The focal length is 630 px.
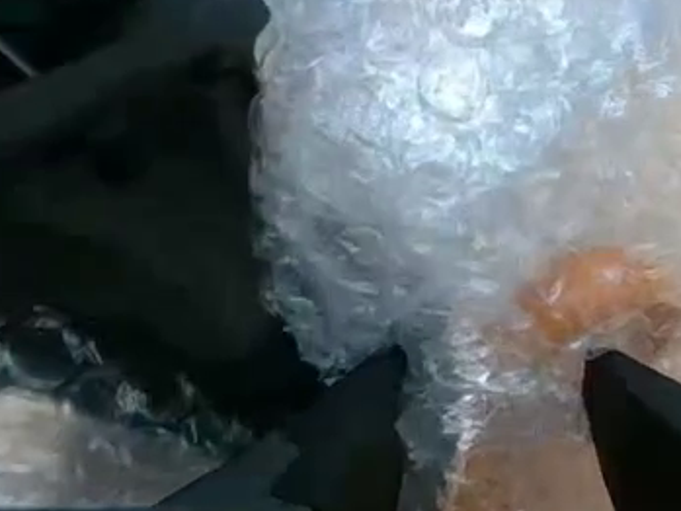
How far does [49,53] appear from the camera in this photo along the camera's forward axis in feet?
0.323

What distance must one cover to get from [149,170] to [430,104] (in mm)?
42

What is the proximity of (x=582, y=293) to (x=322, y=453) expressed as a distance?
5.1 cm

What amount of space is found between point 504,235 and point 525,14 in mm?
34

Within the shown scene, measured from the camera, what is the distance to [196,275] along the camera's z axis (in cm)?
9.7

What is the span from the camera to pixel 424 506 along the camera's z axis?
9.5 cm

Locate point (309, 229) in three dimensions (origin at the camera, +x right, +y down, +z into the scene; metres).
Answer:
(-0.004, -0.004, 0.100)

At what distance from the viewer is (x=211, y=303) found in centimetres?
9.8

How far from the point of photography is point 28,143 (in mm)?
85

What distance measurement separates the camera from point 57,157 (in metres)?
0.087

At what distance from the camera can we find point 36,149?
0.281 ft

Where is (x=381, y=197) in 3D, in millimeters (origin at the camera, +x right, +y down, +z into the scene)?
(6, -9, 95)

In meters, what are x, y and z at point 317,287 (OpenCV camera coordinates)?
(-0.003, 0.005, 0.102)

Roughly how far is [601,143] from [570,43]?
0.64 inches

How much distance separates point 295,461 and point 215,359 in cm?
3.3

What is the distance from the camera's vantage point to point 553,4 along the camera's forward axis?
0.094m

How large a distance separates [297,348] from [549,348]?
41 mm

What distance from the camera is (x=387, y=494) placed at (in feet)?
0.282
